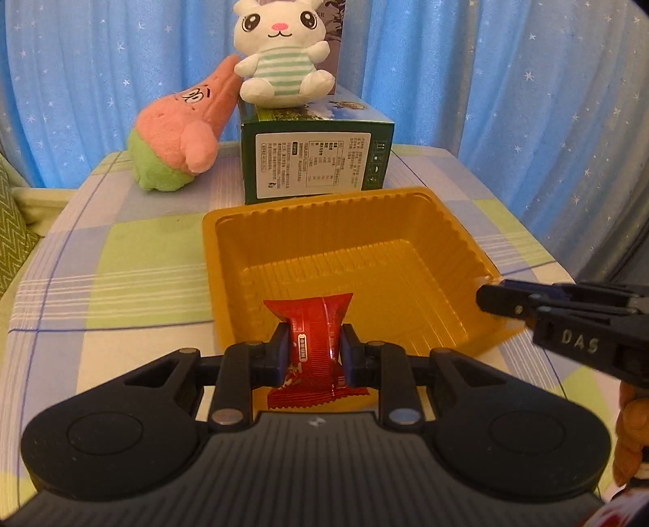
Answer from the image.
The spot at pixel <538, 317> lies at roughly 12.2 centimetres from the camera.
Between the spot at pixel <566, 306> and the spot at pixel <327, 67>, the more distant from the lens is the spot at pixel <327, 67>.
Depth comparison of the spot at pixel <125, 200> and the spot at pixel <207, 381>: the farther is the spot at pixel <125, 200>.
